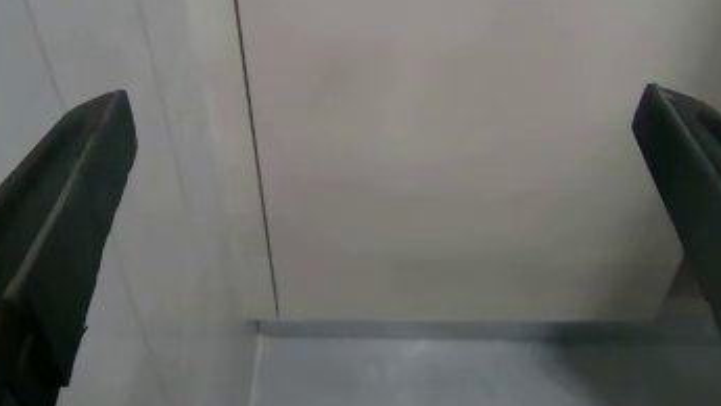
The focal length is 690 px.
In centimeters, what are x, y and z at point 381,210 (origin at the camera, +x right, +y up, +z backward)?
(1.9, -0.6, -65.5)

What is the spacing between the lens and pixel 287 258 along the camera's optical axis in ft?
2.312

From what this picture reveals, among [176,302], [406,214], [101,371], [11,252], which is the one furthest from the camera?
[406,214]

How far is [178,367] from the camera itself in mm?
472

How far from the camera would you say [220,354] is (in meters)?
0.604

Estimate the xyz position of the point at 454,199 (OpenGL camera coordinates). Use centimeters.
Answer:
(8.7, 0.4, -64.4)

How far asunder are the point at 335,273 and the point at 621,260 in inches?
11.48

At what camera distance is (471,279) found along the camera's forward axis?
2.383 ft

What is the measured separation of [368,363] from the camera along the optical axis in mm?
791

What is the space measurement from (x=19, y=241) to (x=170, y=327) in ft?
1.247

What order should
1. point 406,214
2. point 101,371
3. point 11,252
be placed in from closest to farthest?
1. point 11,252
2. point 101,371
3. point 406,214

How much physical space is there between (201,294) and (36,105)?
305mm

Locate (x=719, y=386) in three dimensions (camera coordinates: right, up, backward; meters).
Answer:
(0.403, -0.204, -0.793)

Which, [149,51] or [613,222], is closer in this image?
[149,51]

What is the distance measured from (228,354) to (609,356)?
0.441 m

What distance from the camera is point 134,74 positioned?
369mm

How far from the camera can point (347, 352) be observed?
0.797m

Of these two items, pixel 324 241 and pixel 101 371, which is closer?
pixel 101 371

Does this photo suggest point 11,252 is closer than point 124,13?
Yes

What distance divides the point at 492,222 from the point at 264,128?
0.239 meters

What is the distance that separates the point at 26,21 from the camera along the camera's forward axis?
0.806 feet

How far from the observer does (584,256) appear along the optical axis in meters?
0.700

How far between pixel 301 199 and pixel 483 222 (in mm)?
176
